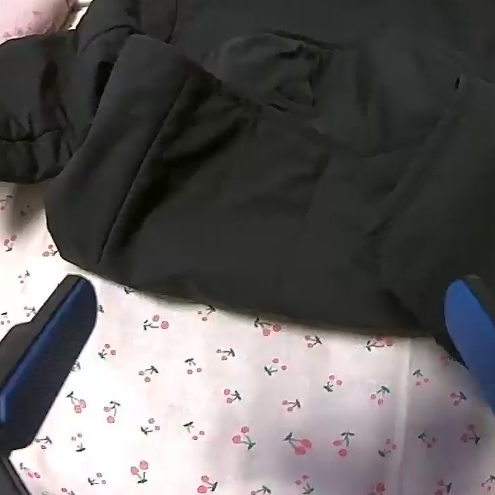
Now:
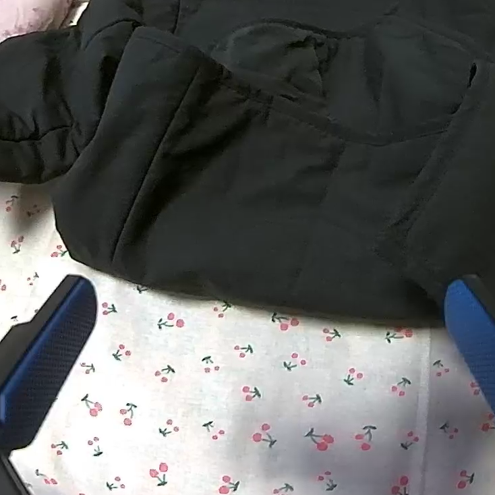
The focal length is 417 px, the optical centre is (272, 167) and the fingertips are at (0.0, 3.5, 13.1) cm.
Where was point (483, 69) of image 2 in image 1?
[466, 83]
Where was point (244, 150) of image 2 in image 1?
[233, 158]
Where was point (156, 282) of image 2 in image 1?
[142, 285]
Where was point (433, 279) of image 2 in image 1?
[412, 290]
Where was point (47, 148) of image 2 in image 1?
[42, 149]
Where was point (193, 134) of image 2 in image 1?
[183, 141]
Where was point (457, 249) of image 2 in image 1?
[437, 260]
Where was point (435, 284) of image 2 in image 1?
[413, 295]
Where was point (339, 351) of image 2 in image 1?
[320, 357]
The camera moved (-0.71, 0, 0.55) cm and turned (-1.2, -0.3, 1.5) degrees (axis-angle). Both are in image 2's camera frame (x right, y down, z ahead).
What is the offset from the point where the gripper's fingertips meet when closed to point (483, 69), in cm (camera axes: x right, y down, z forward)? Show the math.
In image 1: (466, 83)
Lens distortion: too large to triangulate
Depth ~ 18.6 cm
Right of the camera ~ 10.6 cm
Down from the camera ~ -4.9 cm
Offset = (right, down, depth) - fingertips = (10.6, -4.9, 18.6) - (0.0, 3.5, 13.1) = (10.6, -8.4, 5.5) cm
Between the fingers? no
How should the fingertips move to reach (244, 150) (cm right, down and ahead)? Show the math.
In image 1: (233, 158)
Lens distortion: small
Without the rotation = (233, 158) rotated by (1.2, 0.3, -1.5) degrees = (235, 150)
Parallax in x = 235 - 244 = -9 px, too small to triangulate
Depth ~ 26.9 cm
Right of the camera = (x - centre x) * depth / focal length = (244 - 272) * 26.9 / 417 = -1.8 cm
Down from the camera = (y - centre y) * depth / focal length = (150 - 167) * 26.9 / 417 = -1.1 cm
Offset = (right, down, depth) - fingertips = (-1.8, -1.1, 26.9) - (0.0, 3.5, 13.1) = (-1.8, -4.6, 13.8) cm
Between the fingers? no
